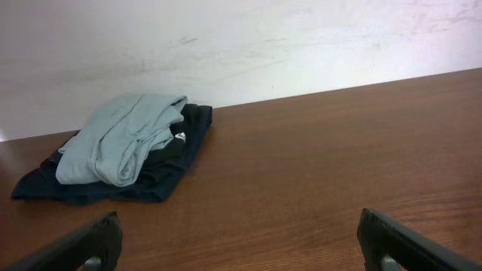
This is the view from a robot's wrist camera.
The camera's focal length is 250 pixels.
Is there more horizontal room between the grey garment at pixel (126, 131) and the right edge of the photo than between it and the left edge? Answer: Yes
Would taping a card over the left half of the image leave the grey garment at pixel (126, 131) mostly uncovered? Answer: No
